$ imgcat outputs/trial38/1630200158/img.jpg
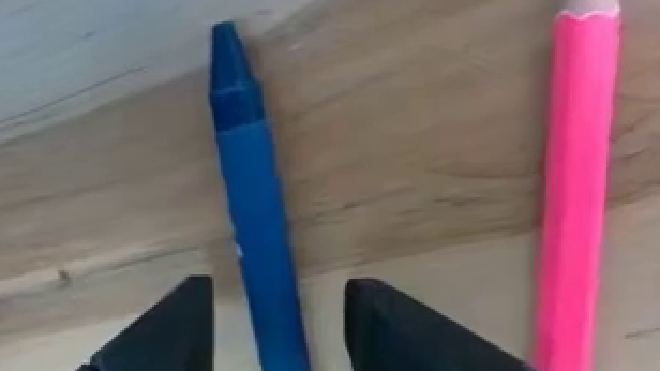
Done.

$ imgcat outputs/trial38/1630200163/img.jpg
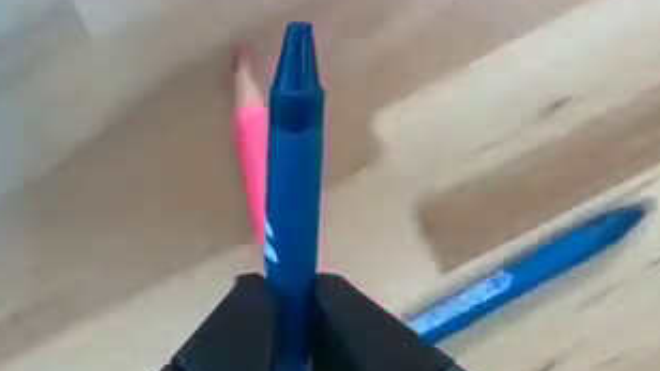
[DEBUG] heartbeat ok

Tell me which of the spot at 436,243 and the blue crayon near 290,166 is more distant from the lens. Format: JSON {"answer": "spot at 436,243"}
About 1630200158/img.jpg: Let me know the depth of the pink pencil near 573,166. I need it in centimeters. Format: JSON {"answer_cm": 9.2}
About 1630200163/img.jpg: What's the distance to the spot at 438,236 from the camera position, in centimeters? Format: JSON {"answer_cm": 17.2}
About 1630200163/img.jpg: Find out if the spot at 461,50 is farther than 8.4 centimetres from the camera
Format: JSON {"answer": true}
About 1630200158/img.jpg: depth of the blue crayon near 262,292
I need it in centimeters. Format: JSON {"answer_cm": 10.0}
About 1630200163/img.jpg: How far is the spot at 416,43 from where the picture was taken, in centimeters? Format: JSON {"answer_cm": 16.2}
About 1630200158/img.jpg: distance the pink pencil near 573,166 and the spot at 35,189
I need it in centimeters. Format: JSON {"answer_cm": 7.7}
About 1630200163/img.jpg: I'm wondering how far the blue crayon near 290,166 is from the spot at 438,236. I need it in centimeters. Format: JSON {"answer_cm": 8.3}
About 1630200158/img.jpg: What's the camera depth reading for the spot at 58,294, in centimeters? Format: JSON {"answer_cm": 10.9}
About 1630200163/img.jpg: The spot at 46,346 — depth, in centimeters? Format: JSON {"answer_cm": 15.7}
